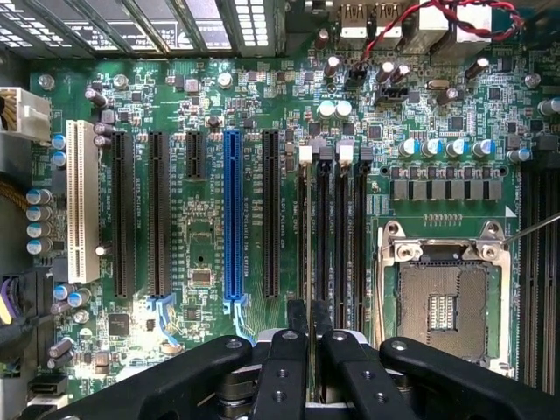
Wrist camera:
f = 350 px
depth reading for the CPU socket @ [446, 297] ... 191 millimetres.
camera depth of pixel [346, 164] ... 177 millimetres.
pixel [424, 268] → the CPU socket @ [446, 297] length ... 21 millimetres.
